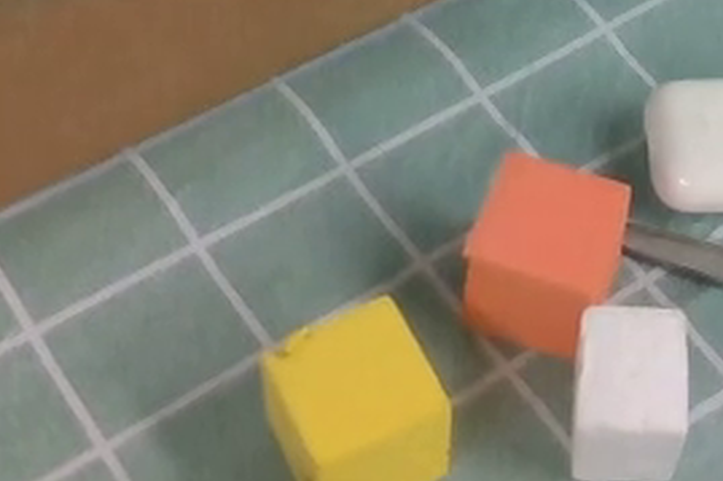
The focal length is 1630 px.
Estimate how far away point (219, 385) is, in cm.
43.2
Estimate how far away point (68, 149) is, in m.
0.470
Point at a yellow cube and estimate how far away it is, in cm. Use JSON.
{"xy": [358, 407], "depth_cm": 38.8}
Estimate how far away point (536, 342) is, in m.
0.436
